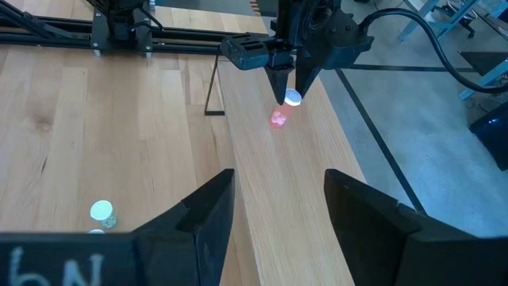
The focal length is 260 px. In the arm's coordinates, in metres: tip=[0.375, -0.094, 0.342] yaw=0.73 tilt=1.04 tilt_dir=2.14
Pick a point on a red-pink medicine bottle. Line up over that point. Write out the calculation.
Red-pink medicine bottle: at (279, 117)
Going straight down, the gripper lands: below the image
Offset right in the image ~ 0.079 m
Offset up in the image ~ 0.218 m
Image right, in the arm's axes = (cos(yaw), sin(yaw)) = (cos(0.73), sin(0.73)) = (0.745, 0.667)
Image up, in the arm's axes = (-sin(yaw), cos(yaw)) = (-0.667, 0.745)
Move = offset right * image right + offset up * image up = 0.079 * (0.745, 0.667) + 0.218 * (-0.667, 0.745) = (-0.087, 0.215) m
Goal = tip + move = (0.375, -0.094) + (-0.087, 0.215) = (0.288, 0.121) m
Length of the move = sqrt((-0.087)**2 + 0.215**2) = 0.232 m
Lined up to begin with (within 0.02 m)? 0.232 >= 0.02, so no
